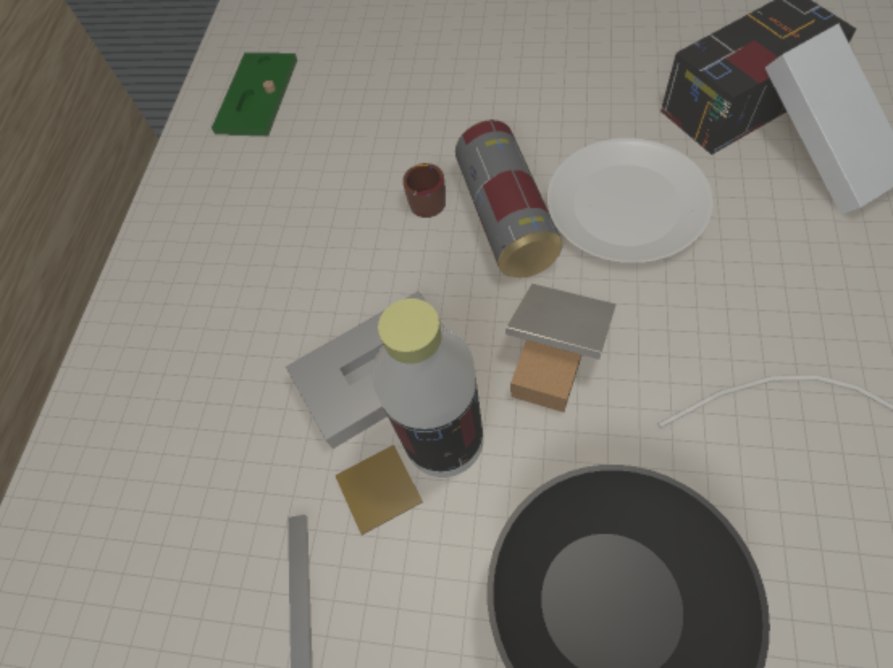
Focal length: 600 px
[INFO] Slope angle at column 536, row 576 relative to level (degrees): 51 deg
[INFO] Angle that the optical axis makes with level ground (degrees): 60 deg
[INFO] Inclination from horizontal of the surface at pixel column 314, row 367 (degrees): 0 deg
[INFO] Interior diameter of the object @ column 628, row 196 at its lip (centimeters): 13.1cm
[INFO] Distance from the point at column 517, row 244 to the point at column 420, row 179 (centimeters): 13.4cm
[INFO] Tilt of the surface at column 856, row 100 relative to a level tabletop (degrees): 29 deg
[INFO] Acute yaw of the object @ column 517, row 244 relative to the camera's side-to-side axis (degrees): 75 deg
